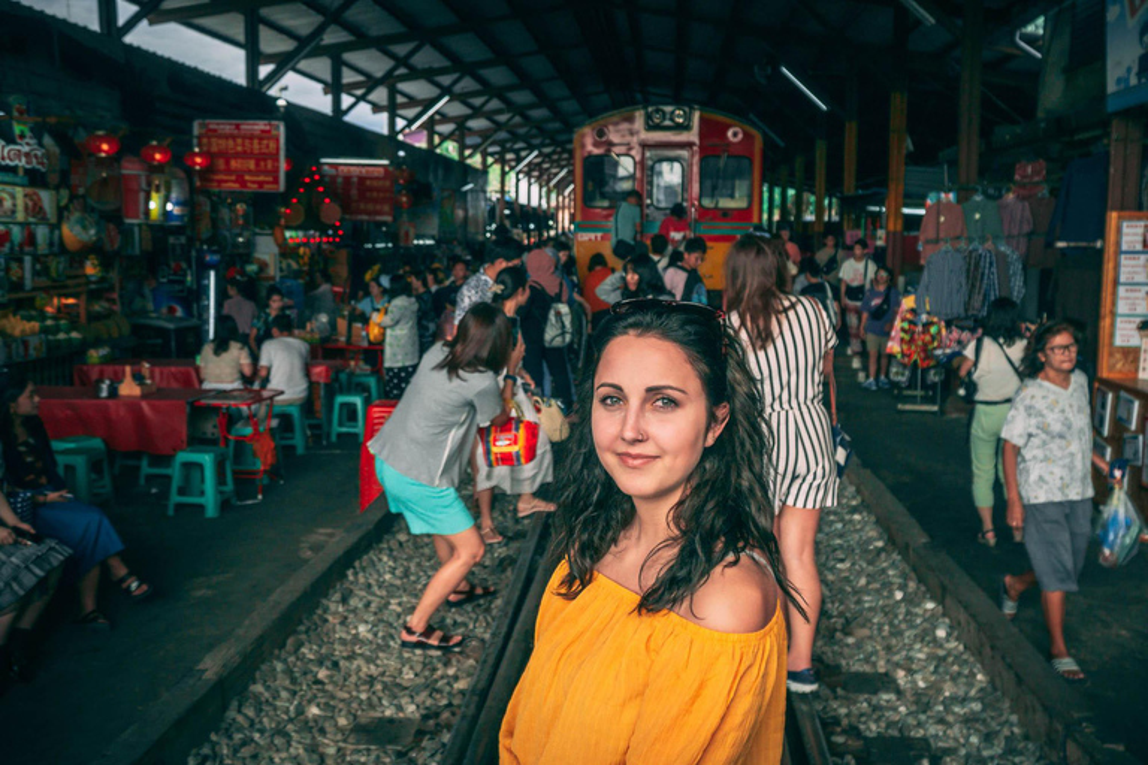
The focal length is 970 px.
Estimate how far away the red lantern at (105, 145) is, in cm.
935.2
